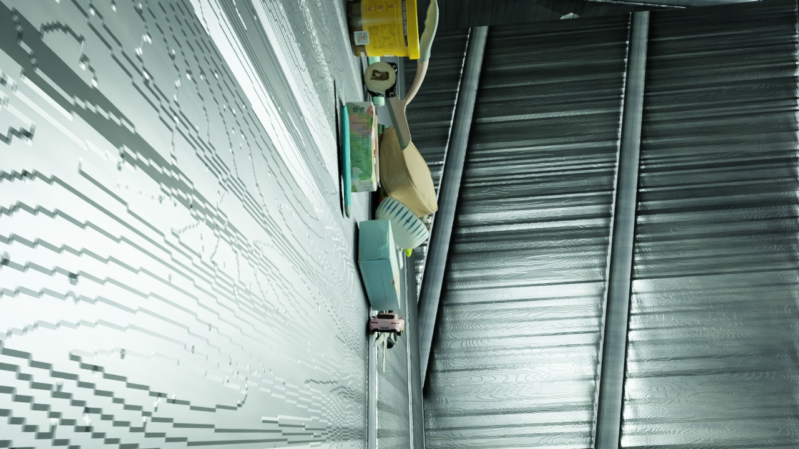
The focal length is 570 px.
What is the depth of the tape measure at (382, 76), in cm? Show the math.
Opposite edges: (380, 61), (380, 95)
Physical size parallel to the image plane ≈ 6.7 cm
Size in pixels = 95 - 61 = 34 px
Distance from the camera = focal length · physical size / size in pixels = 570 · 6.7 / 34 = 112.3 cm
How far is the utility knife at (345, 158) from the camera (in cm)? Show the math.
Opposite edges: (345, 103), (347, 217)
Physical size parallel to the image plane ≈ 15.1 cm
Size in pixels = √((347 - 345)² + (217 - 103)²) = 114 px
Distance from the camera = focal length · physical size / size in pixels = 570 · 15.1 / 114 = 75.5 cm
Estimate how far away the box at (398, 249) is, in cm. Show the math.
Opposite edges: (377, 192), (400, 269)
Physical size parallel to the image plane ≈ 18.6 cm
Size in pixels = √((400 - 377)² + (269 - 192)²) = 80 px
Distance from the camera = focal length · physical size / size in pixels = 570 · 18.6 / 80 = 132.5 cm
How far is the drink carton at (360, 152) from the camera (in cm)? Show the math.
Opposite edges: (361, 102), (367, 191)
Physical size parallel to the image plane ≈ 12.9 cm
Size in pixels = √((367 - 361)² + (191 - 102)²) = 89 px
Distance from the camera = focal length · physical size / size in pixels = 570 · 12.9 / 89 = 82.6 cm
